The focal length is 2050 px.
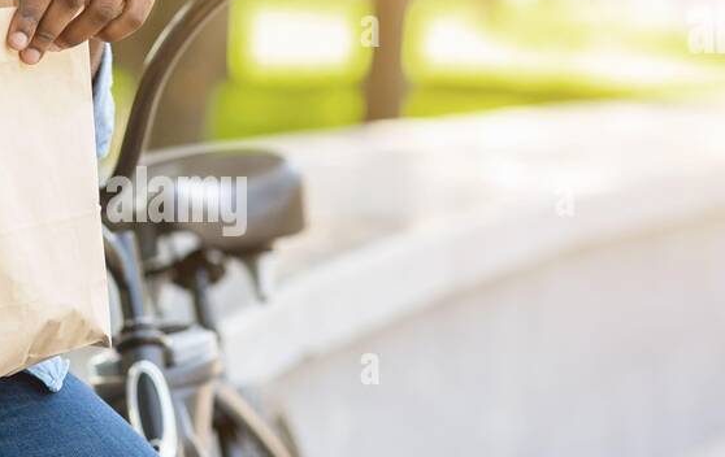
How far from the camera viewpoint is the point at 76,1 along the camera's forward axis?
1.84m

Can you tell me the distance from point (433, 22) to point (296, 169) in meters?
23.5

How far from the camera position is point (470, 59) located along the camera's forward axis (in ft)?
71.8

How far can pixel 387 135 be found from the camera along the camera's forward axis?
357 inches

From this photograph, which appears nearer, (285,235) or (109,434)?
(109,434)

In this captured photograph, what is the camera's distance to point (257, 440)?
337cm

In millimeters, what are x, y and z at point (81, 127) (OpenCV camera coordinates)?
(-261, -94, 1888)

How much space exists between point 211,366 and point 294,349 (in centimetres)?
169

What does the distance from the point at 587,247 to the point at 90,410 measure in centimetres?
490

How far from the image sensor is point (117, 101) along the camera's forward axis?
41.1 ft

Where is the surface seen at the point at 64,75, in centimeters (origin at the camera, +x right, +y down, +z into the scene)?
(-27, -14, 187)

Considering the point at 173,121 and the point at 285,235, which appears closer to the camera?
the point at 285,235

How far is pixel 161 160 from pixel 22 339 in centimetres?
158

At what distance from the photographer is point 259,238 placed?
3.34 meters

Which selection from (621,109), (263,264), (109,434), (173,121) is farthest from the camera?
(621,109)

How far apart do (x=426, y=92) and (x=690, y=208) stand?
32.8 ft

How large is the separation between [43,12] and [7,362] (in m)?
0.31

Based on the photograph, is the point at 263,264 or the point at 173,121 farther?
the point at 173,121

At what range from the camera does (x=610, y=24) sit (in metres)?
26.8

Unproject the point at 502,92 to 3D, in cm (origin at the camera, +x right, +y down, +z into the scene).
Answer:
(118, -115, 1758)

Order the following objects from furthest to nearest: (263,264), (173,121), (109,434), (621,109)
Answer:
1. (621,109)
2. (173,121)
3. (263,264)
4. (109,434)

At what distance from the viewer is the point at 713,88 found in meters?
18.6

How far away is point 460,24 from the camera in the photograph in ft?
87.9
